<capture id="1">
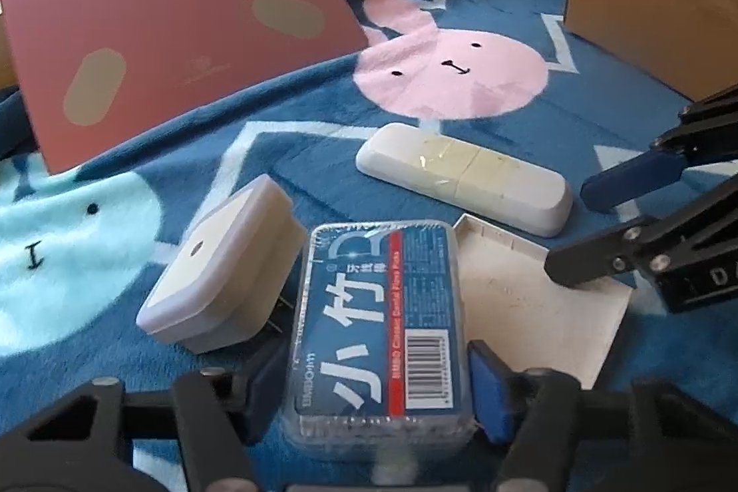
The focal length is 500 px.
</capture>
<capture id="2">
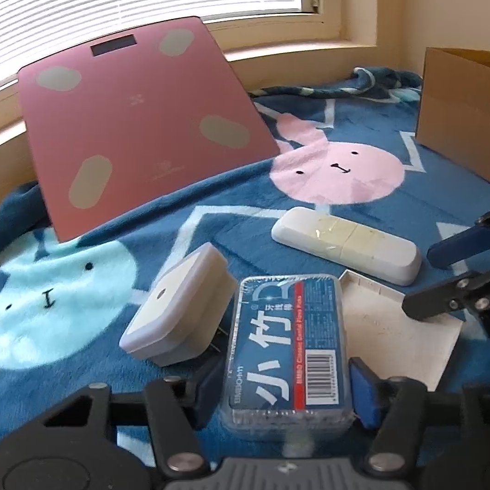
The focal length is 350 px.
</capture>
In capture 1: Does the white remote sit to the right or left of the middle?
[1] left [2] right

[2] right

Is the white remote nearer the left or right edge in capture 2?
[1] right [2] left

[1] right

